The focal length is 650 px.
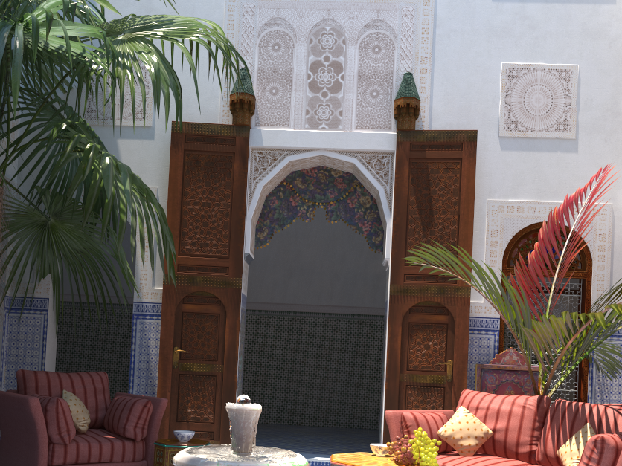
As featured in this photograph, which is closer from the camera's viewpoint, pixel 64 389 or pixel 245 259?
pixel 64 389

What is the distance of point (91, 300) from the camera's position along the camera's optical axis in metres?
7.68

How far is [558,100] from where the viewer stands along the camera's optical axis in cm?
505

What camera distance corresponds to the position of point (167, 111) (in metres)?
3.68

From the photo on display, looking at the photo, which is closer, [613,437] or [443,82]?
[613,437]

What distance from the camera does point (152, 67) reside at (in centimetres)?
360

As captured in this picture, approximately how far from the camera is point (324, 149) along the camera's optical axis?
5053 millimetres

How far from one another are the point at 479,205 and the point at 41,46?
3054 millimetres

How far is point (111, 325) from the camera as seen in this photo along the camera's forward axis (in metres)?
7.61

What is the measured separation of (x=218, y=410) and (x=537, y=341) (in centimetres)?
231

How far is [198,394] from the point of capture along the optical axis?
4.62 m

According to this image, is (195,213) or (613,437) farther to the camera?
(195,213)

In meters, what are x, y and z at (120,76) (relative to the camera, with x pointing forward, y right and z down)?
(3.65, -1.01, -0.82)

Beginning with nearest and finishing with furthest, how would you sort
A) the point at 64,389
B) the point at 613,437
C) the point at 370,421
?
the point at 613,437 < the point at 64,389 < the point at 370,421

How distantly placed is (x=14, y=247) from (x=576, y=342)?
152 inches

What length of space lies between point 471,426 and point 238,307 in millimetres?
2004

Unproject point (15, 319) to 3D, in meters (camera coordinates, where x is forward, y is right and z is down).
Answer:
(4.86, -2.24, 0.64)

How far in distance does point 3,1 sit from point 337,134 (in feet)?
8.14

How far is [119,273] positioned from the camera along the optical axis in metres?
7.73

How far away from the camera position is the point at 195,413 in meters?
4.59

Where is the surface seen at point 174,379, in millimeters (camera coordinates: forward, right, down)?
(4630, -996, 1056)

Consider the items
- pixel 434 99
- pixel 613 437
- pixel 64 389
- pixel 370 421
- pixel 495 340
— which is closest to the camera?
pixel 613 437

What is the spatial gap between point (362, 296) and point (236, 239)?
9.95 feet
